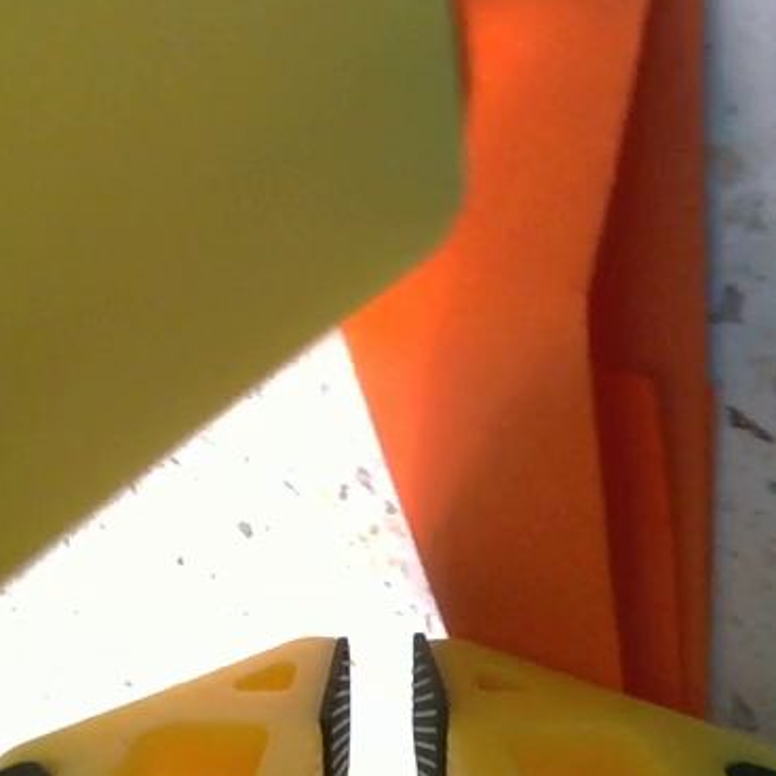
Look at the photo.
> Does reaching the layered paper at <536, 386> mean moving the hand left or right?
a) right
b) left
a
